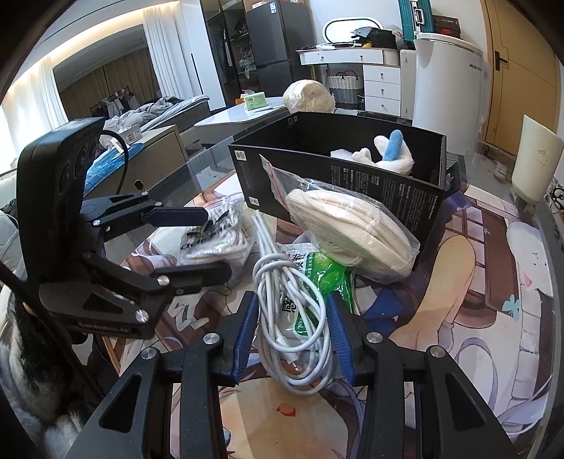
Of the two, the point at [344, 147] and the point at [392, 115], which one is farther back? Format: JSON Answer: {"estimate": "point at [392, 115]"}
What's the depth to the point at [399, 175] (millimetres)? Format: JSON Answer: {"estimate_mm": 109}
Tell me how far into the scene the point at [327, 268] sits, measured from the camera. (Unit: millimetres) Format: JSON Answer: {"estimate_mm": 148}
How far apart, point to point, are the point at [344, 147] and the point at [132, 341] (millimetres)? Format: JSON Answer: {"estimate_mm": 293}
